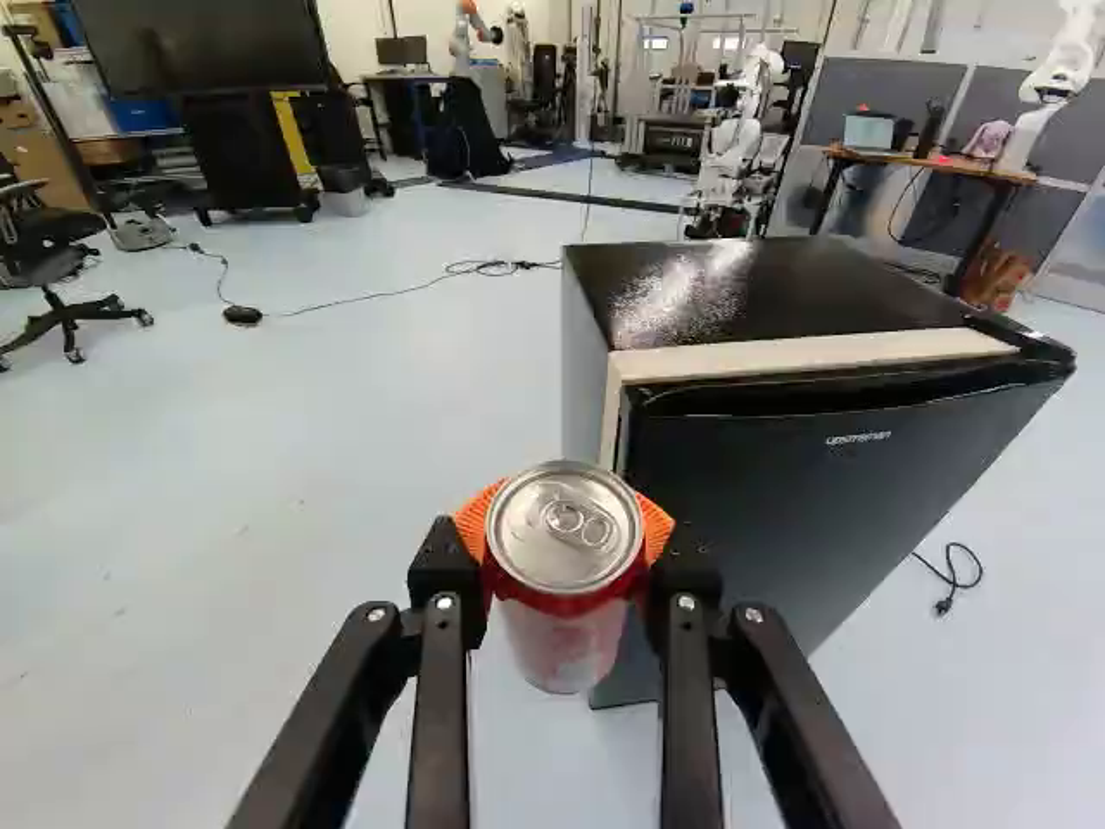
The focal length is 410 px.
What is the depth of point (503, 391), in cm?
173.9
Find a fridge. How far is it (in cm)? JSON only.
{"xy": [796, 396], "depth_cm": 38.9}
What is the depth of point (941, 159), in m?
2.321
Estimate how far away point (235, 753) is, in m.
0.787
